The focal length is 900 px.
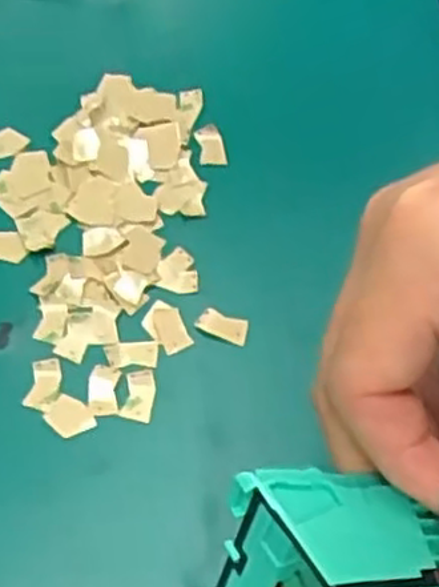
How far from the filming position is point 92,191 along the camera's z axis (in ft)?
1.250

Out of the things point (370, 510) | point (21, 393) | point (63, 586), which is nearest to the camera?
point (370, 510)

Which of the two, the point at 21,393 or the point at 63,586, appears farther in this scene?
the point at 21,393

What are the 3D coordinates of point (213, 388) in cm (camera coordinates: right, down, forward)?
(-0.2, 3.6, 33.8)

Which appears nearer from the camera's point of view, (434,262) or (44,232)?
(434,262)

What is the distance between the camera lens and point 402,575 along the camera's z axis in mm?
210

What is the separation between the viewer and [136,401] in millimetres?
333

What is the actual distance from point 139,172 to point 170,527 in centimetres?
15.7

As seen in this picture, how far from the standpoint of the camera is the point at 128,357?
13.55 inches

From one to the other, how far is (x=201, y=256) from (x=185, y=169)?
43mm

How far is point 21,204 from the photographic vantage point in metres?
0.377

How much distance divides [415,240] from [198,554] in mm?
149

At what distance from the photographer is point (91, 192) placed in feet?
1.251

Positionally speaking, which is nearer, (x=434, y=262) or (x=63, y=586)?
(x=434, y=262)

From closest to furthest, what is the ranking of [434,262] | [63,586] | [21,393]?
[434,262], [63,586], [21,393]

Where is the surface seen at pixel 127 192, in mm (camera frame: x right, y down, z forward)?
(-39, -42, 381)

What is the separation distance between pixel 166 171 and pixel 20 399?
12.0 centimetres

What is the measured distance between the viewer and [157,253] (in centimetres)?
36.8

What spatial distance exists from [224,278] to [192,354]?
0.121 feet

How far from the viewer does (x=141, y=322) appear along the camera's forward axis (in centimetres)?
35.2

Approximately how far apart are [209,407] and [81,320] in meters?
0.061

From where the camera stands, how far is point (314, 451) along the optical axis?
0.324 meters

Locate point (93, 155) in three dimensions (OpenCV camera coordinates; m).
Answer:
(-0.054, -0.059, 0.388)
